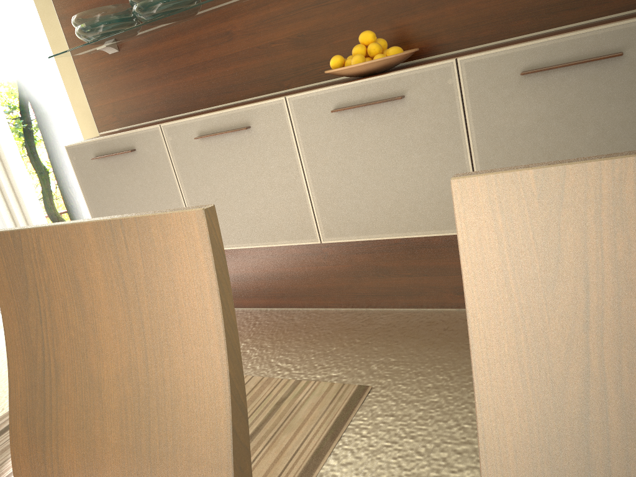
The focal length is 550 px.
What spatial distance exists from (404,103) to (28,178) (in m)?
2.81

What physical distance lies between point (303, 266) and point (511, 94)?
1.33 m

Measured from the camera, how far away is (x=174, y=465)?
1.81 ft

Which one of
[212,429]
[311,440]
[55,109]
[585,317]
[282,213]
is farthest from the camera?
[55,109]

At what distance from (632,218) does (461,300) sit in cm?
205

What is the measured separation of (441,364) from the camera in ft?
6.56

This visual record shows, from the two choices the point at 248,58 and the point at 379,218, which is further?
the point at 248,58

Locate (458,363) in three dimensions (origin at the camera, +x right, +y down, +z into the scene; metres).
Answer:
(0.51, 0.45, 1.99)

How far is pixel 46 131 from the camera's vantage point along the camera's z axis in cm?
333

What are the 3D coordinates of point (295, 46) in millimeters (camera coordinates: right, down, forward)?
(-93, -785, 2248)

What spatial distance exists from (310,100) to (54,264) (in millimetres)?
1431

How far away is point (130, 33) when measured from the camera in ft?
7.75

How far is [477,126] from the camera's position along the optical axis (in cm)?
171

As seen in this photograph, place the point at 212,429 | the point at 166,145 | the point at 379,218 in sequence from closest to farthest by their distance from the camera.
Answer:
1. the point at 212,429
2. the point at 379,218
3. the point at 166,145

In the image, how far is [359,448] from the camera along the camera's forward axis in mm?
1679

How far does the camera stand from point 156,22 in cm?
225

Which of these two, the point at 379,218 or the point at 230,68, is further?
the point at 230,68

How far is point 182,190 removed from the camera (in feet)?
7.71

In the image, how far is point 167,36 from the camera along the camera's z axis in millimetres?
2507

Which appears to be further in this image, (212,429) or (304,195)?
(304,195)

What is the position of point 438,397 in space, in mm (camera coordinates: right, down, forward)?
(400, 526, 1824)

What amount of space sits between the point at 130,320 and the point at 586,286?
0.43m

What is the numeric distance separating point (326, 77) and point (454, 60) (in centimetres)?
69
